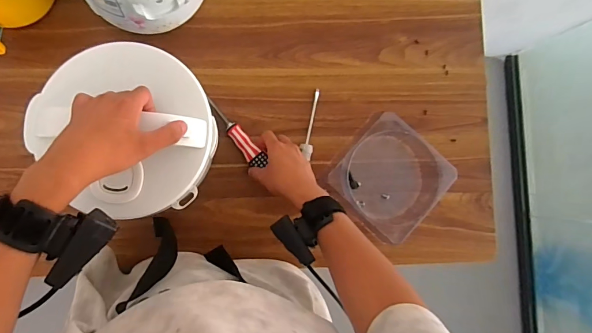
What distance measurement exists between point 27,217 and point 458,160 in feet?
2.170

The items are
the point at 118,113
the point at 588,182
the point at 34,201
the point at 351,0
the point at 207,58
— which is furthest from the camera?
the point at 588,182

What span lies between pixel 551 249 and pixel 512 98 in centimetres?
58.0

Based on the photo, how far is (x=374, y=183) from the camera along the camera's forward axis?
680 mm

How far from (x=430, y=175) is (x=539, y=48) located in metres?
1.134

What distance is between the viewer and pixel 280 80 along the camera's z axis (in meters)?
0.655

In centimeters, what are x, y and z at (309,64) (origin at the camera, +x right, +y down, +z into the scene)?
(2.0, -17.9, 66.7)

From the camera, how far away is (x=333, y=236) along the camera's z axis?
478 mm

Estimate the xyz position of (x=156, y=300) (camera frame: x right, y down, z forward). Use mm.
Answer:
(-140, 133, 364)

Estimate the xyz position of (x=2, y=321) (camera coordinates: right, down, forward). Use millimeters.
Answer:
(-236, 125, 279)

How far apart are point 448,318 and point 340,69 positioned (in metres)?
1.325

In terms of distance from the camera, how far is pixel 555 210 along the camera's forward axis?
1438 millimetres

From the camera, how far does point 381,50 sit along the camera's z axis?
2.298 feet

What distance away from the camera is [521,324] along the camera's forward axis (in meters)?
1.551

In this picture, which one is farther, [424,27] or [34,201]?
[424,27]

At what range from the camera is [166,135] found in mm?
367

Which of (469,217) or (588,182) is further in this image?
(588,182)

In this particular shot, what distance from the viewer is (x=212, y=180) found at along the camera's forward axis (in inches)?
24.07

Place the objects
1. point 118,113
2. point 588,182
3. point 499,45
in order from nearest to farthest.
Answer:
point 118,113
point 588,182
point 499,45

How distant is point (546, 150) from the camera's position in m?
1.500

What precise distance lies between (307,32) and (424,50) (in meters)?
0.216

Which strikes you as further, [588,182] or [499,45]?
[499,45]

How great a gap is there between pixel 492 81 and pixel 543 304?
85.3 centimetres
